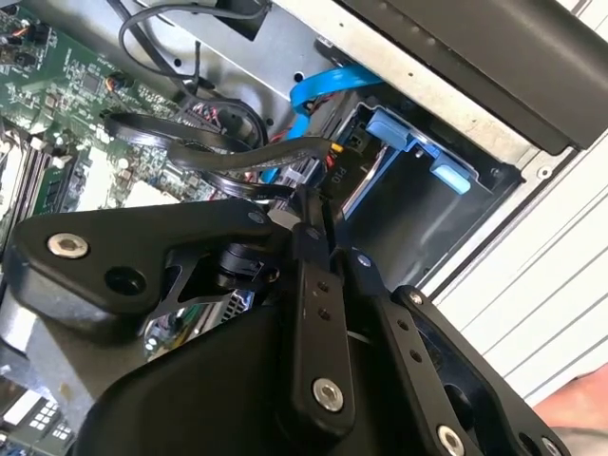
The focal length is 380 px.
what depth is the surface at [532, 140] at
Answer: 13 centimeters
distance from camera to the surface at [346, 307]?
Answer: 11 centimeters
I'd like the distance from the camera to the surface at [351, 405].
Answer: 7 centimeters
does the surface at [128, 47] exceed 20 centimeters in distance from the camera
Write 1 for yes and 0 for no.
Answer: 1
